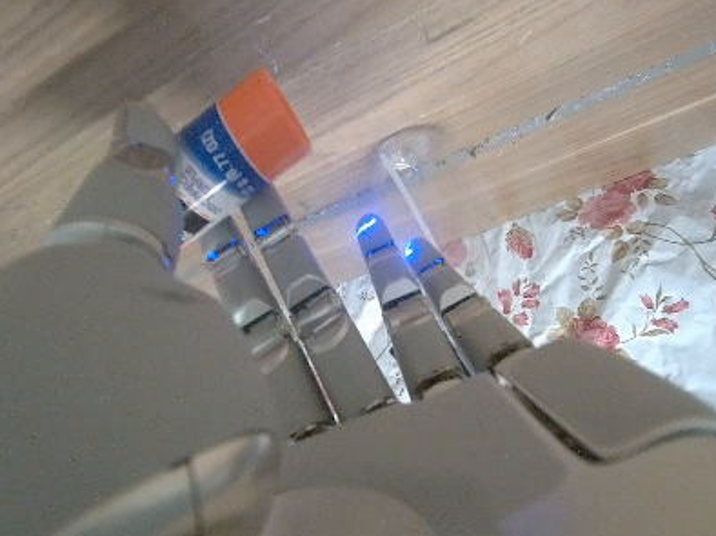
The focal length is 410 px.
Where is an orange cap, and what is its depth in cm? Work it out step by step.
Pixel: (258, 115)
Endpoints: (238, 142), (291, 107)
Span in the image = sqrt((291 - 238)^2 + (142 - 107)^2) = 64 px
Actual span: about 1.8 cm
Distance = focal length * actual span / span in the image = 410 * 1.8 / 64 = 11.5 cm
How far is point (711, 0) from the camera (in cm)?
22.3
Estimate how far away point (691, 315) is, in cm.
45.4
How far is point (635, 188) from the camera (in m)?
0.50
